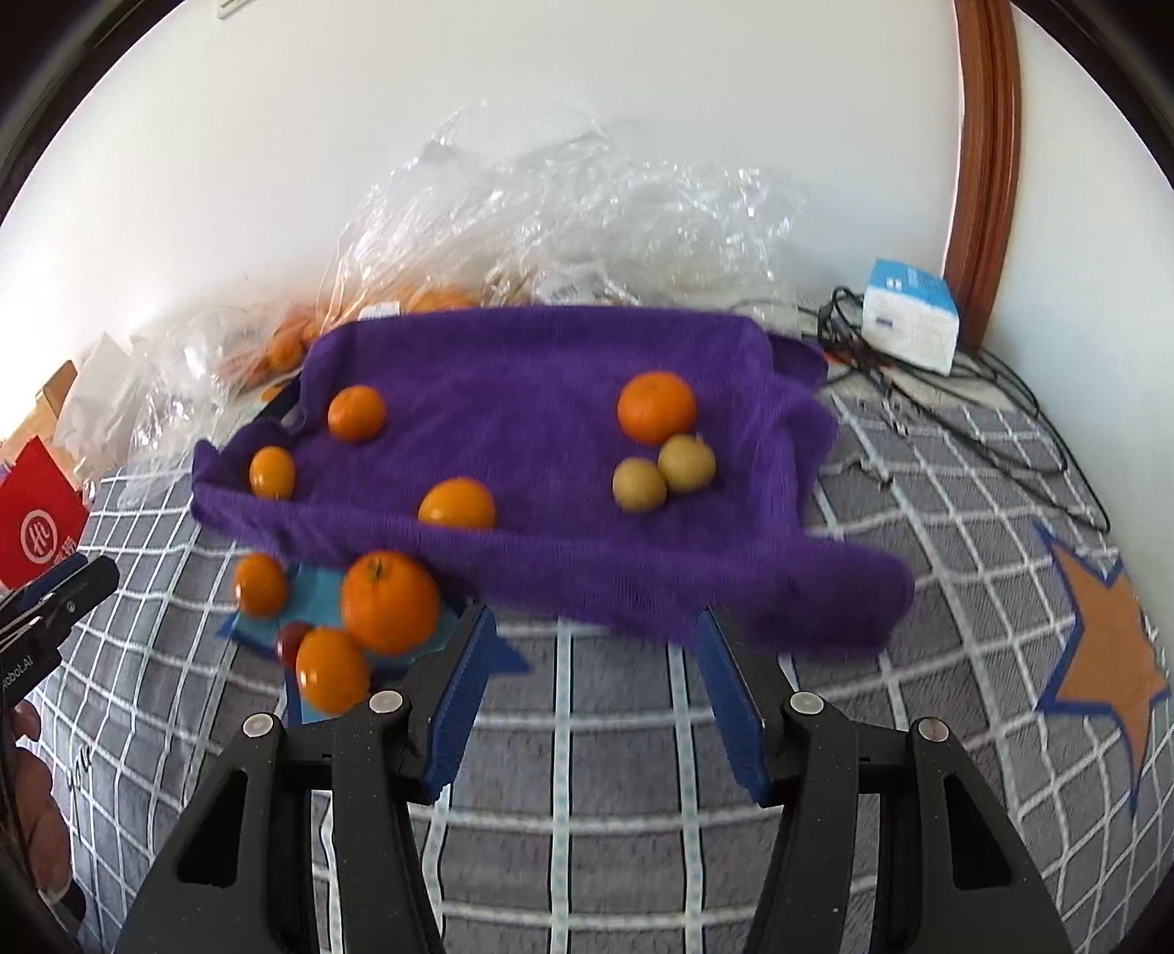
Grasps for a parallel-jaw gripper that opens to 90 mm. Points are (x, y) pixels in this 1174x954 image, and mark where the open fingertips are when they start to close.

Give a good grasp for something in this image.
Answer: [[226, 608], [318, 592]]

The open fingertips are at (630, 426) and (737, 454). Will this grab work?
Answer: No

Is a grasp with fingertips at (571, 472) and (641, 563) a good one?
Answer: No

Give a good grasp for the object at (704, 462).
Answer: [[643, 456], [687, 520]]

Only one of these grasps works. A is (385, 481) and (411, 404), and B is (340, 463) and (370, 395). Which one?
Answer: B

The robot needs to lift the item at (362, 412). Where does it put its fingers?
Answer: [[321, 448], [402, 404]]

